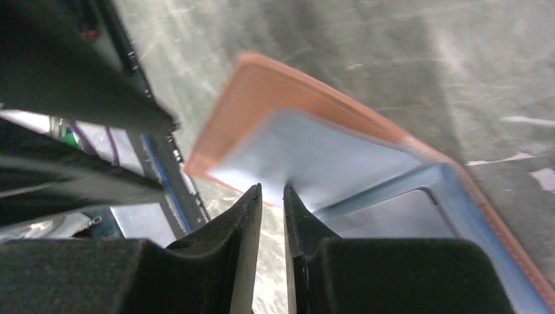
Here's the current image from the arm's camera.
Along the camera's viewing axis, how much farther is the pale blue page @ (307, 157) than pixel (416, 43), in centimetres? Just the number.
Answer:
2.7
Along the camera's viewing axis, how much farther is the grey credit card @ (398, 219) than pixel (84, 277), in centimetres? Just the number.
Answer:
8.2
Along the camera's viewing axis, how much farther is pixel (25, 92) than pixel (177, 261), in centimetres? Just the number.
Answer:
7.3
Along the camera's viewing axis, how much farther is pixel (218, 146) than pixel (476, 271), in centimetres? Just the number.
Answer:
10.5
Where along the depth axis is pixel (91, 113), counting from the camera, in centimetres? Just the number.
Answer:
12.8
